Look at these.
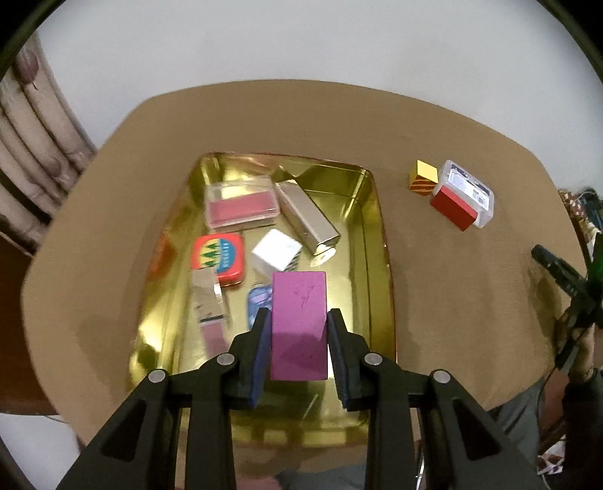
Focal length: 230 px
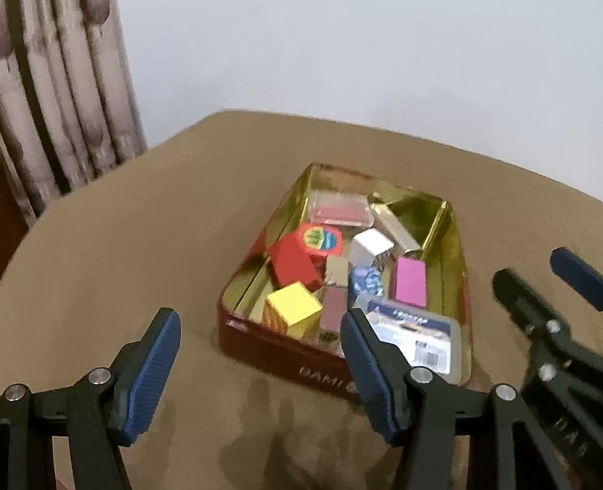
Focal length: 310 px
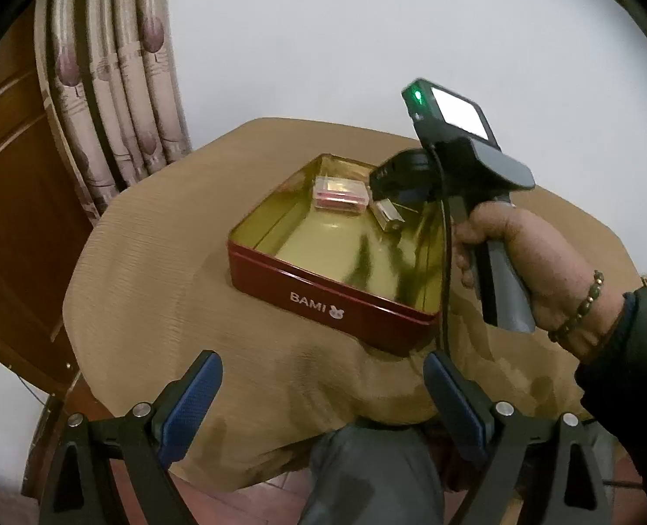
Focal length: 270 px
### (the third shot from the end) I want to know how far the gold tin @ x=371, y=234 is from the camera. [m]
About 0.200 meters.

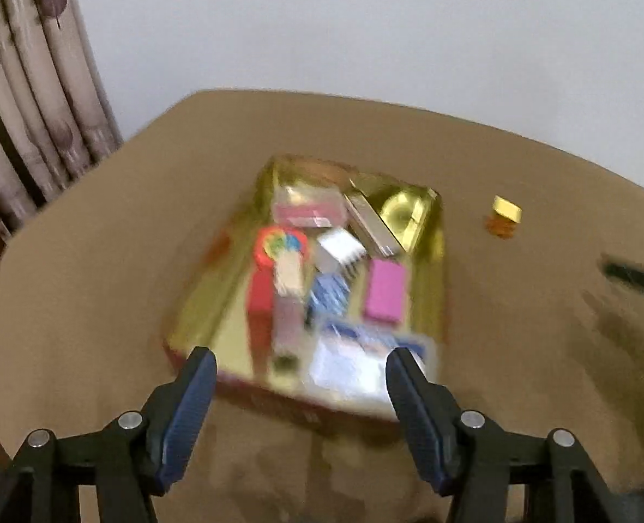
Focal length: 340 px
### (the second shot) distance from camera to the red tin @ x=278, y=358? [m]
About 0.191 meters.

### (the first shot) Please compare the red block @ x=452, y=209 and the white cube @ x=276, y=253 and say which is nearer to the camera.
The white cube.

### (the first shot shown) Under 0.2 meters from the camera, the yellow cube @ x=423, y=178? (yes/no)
No.

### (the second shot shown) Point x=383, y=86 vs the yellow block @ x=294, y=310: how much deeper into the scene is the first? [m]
About 0.369 meters.

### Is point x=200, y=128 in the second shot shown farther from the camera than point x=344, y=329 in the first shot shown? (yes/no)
Yes.

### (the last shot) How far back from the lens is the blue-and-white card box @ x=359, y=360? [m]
About 0.203 meters.

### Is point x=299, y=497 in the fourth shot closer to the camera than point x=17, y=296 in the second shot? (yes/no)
Yes.

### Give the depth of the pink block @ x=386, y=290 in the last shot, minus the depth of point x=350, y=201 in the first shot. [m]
0.037 meters.

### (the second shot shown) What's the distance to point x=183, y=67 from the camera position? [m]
About 0.657 meters.

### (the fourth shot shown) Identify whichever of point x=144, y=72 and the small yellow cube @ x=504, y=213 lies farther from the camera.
Point x=144, y=72.

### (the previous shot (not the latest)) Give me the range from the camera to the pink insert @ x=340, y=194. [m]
About 0.347 meters.

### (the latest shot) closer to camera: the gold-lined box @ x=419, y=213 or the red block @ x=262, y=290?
The red block.

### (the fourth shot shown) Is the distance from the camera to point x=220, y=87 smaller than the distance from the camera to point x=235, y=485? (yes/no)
No.

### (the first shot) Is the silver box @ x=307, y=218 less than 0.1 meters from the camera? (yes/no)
No.

